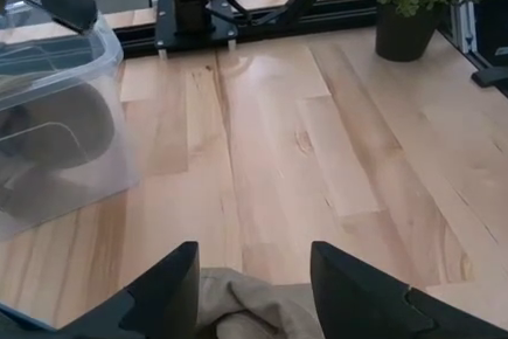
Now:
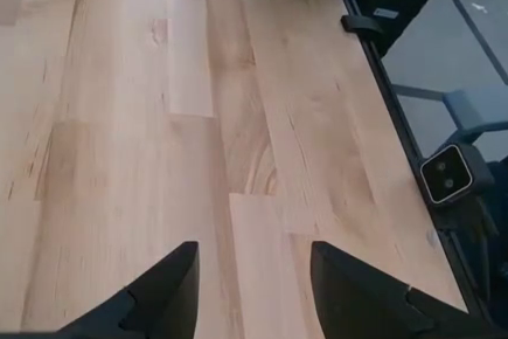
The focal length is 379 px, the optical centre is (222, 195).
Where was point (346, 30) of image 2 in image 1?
[481, 86]
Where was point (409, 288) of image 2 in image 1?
on the gripper
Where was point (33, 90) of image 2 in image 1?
[217, 223]
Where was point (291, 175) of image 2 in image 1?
[484, 254]
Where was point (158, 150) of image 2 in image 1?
hidden
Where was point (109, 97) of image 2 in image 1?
[280, 214]
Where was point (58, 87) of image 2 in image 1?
[236, 215]
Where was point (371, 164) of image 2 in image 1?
out of view
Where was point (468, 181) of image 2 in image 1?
out of view
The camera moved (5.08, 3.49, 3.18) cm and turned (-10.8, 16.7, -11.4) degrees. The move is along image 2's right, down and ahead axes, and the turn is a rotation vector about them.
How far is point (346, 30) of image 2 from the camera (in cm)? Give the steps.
Same point in image 1: (481, 86)
Lens distortion: small
Without the rotation = (481, 86) rotated by (10.8, -16.7, 11.4) degrees = (373, 66)
Parallax in y = 66 - 30 = 36 px
Pixels from centre = 66 - 195 = -129 px
Depth = (focal length * move down - pixels from centre * move ahead) / parallax = (379 * 3.49 - (-129) * 3.18) / 36 = (1322.71 - (-410.22)) / 36 = 1732.93 / 36 = 48.1 cm
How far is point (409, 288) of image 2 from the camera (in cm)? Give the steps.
Same point in image 1: it moves with the camera, so can't triangulate
Depth ~ 7.5 cm
